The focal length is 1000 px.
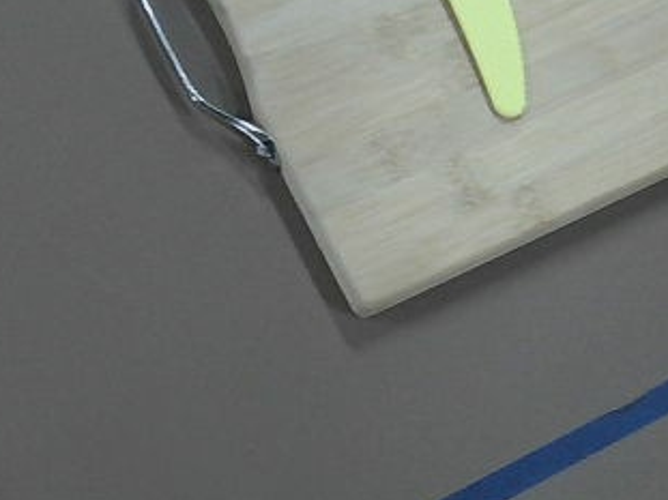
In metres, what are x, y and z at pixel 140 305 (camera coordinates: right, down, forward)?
(-0.064, 0.019, 0.330)

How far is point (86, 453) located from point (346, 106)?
0.14 metres

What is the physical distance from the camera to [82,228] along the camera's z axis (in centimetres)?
33.5

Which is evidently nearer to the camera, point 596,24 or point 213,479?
point 213,479

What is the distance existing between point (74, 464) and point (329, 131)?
0.14 meters

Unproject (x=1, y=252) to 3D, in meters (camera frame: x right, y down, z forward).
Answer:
(-0.111, 0.001, 0.331)

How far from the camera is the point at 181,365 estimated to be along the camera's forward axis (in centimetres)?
32.5

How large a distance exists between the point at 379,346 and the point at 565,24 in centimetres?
13.0

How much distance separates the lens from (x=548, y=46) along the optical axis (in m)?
0.35

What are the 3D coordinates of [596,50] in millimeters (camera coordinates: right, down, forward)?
(91, -69, 353)

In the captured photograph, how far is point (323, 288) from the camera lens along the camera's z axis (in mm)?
337

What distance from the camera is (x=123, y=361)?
12.77 inches

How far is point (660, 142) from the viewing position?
1.135 feet

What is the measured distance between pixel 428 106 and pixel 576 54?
5.6 cm

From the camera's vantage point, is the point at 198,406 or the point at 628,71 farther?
the point at 628,71

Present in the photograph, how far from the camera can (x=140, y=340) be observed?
0.33m

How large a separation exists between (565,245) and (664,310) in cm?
4.0

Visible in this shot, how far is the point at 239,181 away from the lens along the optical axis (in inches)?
13.54

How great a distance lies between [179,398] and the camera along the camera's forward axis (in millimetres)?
323

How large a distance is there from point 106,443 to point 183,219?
7.9cm

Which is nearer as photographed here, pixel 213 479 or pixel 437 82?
pixel 213 479
